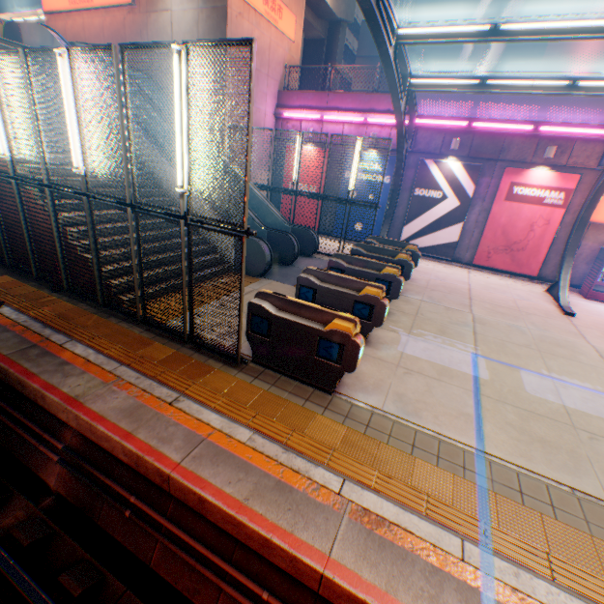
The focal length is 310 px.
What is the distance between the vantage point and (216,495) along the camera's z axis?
3.54 m

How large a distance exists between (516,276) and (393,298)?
9516 millimetres

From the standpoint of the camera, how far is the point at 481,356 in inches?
284

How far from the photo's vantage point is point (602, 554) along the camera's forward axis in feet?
11.3

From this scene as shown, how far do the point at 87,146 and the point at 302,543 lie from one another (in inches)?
281

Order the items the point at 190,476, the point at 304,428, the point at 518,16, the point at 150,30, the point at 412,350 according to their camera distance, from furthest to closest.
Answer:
the point at 518,16, the point at 150,30, the point at 412,350, the point at 304,428, the point at 190,476

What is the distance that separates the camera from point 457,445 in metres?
4.66

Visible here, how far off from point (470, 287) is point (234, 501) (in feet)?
38.6

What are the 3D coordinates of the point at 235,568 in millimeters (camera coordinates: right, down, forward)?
(-742, 2965, 3447)

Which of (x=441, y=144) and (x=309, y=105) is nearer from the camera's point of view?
(x=441, y=144)

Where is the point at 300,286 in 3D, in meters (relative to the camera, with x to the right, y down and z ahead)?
(-0.05, -0.36, 7.29)

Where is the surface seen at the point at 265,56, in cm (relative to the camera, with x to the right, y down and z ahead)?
(-178, -1189, 1493)

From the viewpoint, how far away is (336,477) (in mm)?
3913

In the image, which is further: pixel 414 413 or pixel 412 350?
pixel 412 350

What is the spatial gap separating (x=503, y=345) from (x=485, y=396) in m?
2.73

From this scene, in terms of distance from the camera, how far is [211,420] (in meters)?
4.50

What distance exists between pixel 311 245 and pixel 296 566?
37.2ft

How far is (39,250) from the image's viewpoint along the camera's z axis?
8.09 m

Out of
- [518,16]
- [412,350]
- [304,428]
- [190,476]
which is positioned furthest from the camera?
[518,16]

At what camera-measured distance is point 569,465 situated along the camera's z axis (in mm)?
4529

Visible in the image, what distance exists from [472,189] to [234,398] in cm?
1422

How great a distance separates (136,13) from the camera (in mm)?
14063
